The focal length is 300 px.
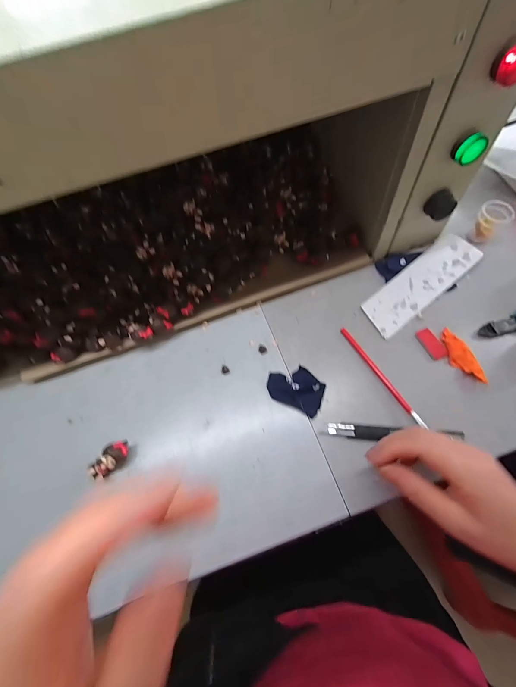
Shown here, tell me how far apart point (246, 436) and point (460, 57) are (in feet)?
1.241

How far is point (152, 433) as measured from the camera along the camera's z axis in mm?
343

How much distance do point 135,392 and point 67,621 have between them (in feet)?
0.991

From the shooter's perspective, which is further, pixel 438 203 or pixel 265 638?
pixel 265 638

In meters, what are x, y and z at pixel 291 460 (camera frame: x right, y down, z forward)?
(0.036, 0.127, 0.321)

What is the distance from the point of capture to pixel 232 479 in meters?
0.312

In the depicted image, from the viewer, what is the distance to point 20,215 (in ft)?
1.351

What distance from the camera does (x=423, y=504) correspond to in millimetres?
236

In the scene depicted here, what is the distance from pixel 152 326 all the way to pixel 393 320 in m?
0.303

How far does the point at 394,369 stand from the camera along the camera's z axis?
34.8cm

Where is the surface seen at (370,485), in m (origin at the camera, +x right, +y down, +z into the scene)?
(0.113, 0.142, 0.299)

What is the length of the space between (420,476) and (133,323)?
34.1cm

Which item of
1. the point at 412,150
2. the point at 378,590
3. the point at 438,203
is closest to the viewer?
the point at 412,150

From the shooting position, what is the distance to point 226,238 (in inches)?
16.17

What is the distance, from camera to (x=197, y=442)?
33.3cm

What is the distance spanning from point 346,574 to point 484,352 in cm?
34.4

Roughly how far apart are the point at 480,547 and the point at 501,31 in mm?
382

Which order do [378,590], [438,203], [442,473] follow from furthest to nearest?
[378,590]
[438,203]
[442,473]

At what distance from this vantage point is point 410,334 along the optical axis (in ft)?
1.209

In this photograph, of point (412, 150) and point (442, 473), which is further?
point (412, 150)

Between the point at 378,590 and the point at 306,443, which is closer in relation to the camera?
the point at 306,443

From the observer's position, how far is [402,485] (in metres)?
0.243

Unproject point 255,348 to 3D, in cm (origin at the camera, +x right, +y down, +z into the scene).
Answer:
(-0.3, 0.6, 37.9)
